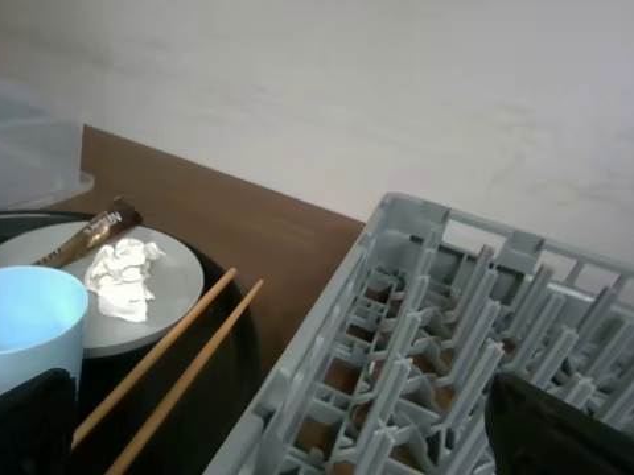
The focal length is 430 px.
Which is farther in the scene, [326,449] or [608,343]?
[608,343]

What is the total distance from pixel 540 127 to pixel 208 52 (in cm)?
47.4

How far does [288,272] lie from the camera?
483 mm

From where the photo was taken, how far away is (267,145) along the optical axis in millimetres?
665

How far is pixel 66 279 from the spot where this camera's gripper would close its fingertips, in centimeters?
21.2

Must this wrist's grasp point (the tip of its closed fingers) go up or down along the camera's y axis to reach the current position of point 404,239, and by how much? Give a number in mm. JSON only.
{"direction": "up", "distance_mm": 32}

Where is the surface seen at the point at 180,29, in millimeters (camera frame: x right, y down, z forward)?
(-213, -323, 644)

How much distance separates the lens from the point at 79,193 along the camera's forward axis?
52.6 centimetres

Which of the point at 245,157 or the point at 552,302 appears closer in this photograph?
the point at 552,302

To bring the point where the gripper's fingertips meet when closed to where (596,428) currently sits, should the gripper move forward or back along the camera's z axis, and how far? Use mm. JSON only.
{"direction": "back", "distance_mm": 23}

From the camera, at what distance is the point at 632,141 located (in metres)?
0.52

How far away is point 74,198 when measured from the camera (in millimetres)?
515

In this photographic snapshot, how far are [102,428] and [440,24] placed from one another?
0.55 metres

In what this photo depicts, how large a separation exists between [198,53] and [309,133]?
0.714ft

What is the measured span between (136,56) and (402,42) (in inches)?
17.01

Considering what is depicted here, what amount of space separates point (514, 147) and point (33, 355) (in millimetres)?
552

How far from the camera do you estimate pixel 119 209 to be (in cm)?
41.8

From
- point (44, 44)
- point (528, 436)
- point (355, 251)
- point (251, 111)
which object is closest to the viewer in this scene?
point (528, 436)

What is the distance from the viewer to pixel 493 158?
0.57 metres

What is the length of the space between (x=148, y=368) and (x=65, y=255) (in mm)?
148

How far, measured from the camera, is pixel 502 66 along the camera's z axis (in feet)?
1.74

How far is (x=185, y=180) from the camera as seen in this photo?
25.39 inches

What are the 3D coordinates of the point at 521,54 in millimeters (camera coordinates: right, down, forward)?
(237, -214, 519)

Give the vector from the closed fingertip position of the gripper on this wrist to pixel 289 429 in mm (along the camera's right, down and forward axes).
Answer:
(-8, 79, 157)

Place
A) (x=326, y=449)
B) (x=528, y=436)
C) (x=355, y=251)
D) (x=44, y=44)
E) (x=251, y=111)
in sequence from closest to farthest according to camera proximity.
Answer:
1. (x=528, y=436)
2. (x=326, y=449)
3. (x=355, y=251)
4. (x=251, y=111)
5. (x=44, y=44)

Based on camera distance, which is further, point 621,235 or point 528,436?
point 621,235

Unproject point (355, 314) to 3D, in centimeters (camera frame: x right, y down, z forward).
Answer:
(3.6, 7.4, 41.7)
